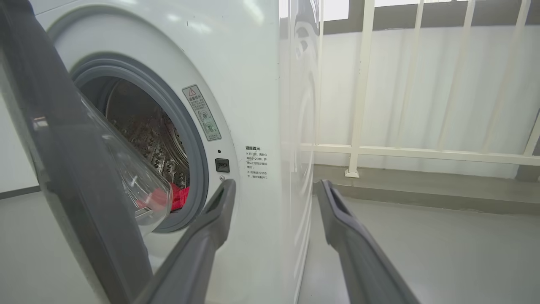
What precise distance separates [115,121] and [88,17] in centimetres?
25.8

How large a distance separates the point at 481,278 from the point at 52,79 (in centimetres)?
99.5

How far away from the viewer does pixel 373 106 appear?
100.5 centimetres

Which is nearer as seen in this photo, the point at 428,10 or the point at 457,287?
the point at 457,287

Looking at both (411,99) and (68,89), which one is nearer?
(68,89)

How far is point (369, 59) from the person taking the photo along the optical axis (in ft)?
2.96

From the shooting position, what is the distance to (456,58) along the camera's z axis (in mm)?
846

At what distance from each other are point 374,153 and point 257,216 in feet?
2.90

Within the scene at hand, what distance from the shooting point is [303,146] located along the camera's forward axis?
1.380 feet

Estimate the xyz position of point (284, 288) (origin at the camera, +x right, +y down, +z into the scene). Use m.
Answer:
(0.028, 0.228, 0.338)

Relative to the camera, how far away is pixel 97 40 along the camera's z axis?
29.5cm

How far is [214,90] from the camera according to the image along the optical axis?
0.25 m

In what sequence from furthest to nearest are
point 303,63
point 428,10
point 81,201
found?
point 428,10 → point 303,63 → point 81,201

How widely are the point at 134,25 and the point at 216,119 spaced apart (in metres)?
0.16

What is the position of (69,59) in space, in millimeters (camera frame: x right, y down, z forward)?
(-327, -151, 324)

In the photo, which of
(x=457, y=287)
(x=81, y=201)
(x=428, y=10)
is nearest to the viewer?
(x=81, y=201)

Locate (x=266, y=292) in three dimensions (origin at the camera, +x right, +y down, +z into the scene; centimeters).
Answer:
(-0.3, 24.4, 34.9)

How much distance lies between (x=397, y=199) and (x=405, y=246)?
28.8cm

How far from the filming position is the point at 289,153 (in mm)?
297

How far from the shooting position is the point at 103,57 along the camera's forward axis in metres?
0.30

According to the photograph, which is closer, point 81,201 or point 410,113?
point 81,201

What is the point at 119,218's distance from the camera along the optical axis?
155 millimetres

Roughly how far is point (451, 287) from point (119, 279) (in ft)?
2.65
